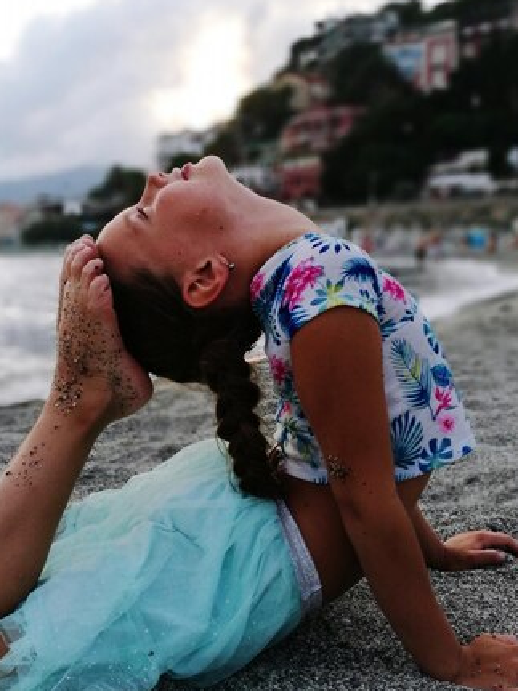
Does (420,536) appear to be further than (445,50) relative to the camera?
No

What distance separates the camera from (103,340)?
149 centimetres

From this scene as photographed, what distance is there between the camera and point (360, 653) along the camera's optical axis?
158 cm

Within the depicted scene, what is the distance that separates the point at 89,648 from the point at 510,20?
6551 centimetres

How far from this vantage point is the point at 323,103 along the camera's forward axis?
65623 mm

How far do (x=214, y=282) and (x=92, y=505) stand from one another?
64cm

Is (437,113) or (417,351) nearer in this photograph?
(417,351)

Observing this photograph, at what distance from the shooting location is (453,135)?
50.5 metres

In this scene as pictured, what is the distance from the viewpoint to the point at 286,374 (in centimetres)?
151

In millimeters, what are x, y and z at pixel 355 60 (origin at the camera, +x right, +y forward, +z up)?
(7588, 65714, 22654)

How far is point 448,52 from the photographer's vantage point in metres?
59.3

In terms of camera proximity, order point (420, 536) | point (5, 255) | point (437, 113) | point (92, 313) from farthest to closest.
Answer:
1. point (5, 255)
2. point (437, 113)
3. point (420, 536)
4. point (92, 313)

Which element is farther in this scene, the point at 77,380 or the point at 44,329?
the point at 44,329

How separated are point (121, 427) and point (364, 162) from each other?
161 feet

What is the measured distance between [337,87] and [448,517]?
66.5m

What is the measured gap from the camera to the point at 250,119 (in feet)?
244

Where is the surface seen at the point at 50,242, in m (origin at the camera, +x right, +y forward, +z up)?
(-19.15, 73.62, 9.41)

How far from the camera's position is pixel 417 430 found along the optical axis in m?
1.56

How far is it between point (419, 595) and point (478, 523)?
941 mm

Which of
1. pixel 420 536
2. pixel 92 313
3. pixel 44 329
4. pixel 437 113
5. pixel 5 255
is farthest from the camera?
pixel 5 255

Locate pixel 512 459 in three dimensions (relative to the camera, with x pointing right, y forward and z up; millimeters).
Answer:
(863, 2789, -390)

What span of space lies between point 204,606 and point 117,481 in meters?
1.43

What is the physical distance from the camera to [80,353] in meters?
1.50
